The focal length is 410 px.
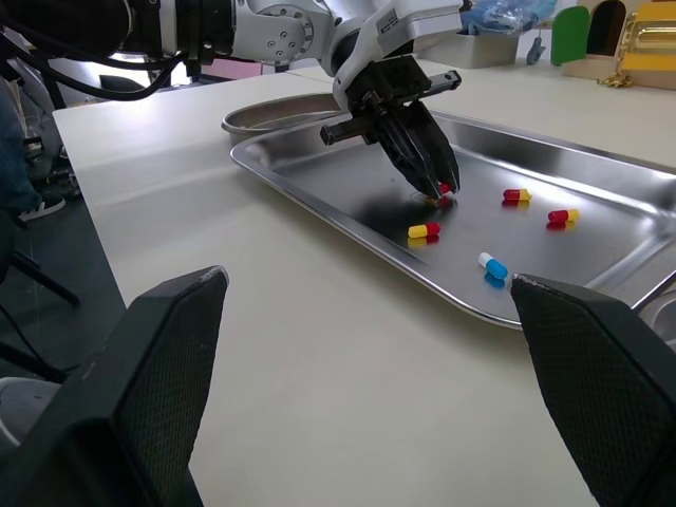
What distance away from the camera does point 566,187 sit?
0.295m

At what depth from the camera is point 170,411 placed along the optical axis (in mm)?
67

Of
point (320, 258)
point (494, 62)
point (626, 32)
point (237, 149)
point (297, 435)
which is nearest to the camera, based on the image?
point (297, 435)

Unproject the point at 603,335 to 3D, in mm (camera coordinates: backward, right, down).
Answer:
(-68, 44, 13)

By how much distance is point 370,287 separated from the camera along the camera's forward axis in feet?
0.699

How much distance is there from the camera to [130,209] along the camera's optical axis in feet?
1.025

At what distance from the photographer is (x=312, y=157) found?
377 mm

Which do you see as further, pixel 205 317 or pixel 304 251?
pixel 304 251

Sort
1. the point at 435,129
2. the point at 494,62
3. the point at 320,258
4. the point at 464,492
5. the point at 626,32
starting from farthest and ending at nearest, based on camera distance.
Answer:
the point at 494,62, the point at 626,32, the point at 435,129, the point at 320,258, the point at 464,492

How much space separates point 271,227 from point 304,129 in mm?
141

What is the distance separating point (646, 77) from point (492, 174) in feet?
1.218

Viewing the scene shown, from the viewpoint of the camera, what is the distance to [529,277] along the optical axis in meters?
0.097

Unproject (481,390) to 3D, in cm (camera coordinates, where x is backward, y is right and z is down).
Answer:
(-15.6, 5.4, 5.1)

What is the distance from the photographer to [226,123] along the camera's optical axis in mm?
417

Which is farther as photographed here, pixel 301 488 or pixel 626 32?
pixel 626 32

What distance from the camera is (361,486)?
5.06 inches

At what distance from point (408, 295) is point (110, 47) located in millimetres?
255

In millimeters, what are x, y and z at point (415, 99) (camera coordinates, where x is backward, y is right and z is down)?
(-292, 54, -110)

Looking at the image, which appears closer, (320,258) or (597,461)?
(597,461)

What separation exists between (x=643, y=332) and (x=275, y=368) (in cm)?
13.5

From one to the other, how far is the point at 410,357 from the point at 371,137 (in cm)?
19.1

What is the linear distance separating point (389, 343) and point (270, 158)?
9.13 inches

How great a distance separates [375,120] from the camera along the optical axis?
291 mm
